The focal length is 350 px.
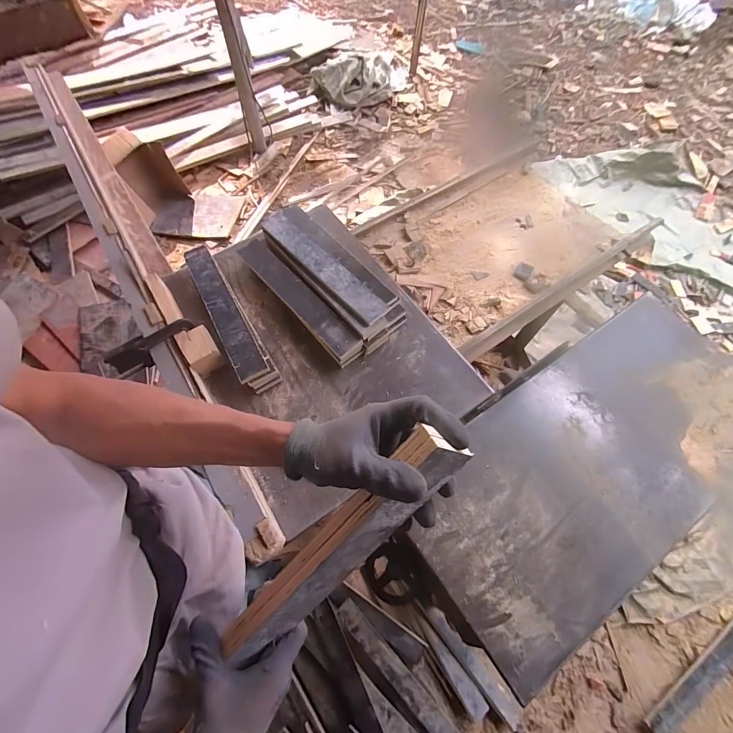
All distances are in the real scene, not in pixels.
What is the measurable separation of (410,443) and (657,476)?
0.688 m

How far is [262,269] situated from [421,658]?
133.8 centimetres

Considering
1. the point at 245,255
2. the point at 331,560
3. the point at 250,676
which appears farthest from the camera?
the point at 245,255

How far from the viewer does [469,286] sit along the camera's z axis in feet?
3.252

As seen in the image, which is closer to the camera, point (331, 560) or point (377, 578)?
point (331, 560)

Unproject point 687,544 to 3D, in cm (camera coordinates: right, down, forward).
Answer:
(116.0, 64.5, 126.2)

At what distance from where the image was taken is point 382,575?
0.771 meters

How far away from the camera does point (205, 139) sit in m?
2.148

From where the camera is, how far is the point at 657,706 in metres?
1.114

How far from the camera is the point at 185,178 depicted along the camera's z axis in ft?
7.401

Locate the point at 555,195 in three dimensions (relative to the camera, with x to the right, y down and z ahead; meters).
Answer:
(0.636, -0.574, 1.171)

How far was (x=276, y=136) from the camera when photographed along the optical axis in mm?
2290

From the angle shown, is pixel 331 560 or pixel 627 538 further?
pixel 627 538

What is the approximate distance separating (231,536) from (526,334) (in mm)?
1217

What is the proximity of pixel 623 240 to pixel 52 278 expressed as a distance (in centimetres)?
283.8

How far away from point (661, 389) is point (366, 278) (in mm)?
699

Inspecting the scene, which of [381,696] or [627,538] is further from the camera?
[381,696]

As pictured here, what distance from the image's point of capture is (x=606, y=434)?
0.721 m

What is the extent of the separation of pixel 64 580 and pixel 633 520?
82.0cm

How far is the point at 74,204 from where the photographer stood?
1976 mm

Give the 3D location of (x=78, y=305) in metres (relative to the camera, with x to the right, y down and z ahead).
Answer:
(-1.398, -0.298, 1.694)

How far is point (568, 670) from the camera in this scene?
3.908 feet

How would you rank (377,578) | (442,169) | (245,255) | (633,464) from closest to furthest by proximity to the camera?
1. (633,464)
2. (377,578)
3. (245,255)
4. (442,169)
